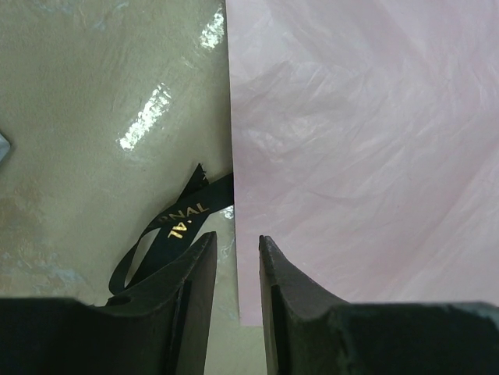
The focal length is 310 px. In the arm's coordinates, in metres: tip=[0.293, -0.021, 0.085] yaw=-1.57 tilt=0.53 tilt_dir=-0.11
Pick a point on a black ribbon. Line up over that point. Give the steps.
Black ribbon: at (203, 198)
Where the gripper would land: (235, 198)
Error right in the image: about -0.022 m
Error up in the image: about -0.001 m
Image right, in the arm's axes = (cos(yaw), sin(yaw)) = (cos(-1.57), sin(-1.57)) = (0.001, -1.000)
Image up, in the arm's axes = (-sin(yaw), cos(yaw)) = (1.000, 0.001)
Move = error right * image right + error up * image up = -0.022 * (0.001, -1.000) + (-0.001) * (1.000, 0.001) = (-0.001, 0.022) m
New position = tip + move = (0.293, -0.021) + (-0.001, 0.022) = (0.292, 0.001) m
Length of the move = sqrt((-0.001)^2 + 0.022^2) = 0.022 m
Lined up before moving (within 0.02 m)? 0.022 >= 0.02, so no
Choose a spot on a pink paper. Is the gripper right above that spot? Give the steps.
Pink paper: at (366, 101)
Where the gripper would land: (235, 198)
Error right in the image: about 0.083 m
Error up in the image: about 0.064 m
Image right, in the arm's axes = (cos(yaw), sin(yaw)) = (cos(-1.57), sin(-1.57)) = (0.001, -1.000)
Image up, in the arm's axes = (-sin(yaw), cos(yaw)) = (1.000, 0.001)
Move = error right * image right + error up * image up = 0.083 * (0.001, -1.000) + 0.064 * (1.000, 0.001) = (0.064, -0.083) m
New position = tip + move = (0.293, -0.021) + (0.064, -0.083) = (0.357, -0.104) m
Length of the move = sqrt(0.064^2 + (-0.083)^2) = 0.105 m
Lined up (within 0.02 m)? 0.105 >= 0.02, so no
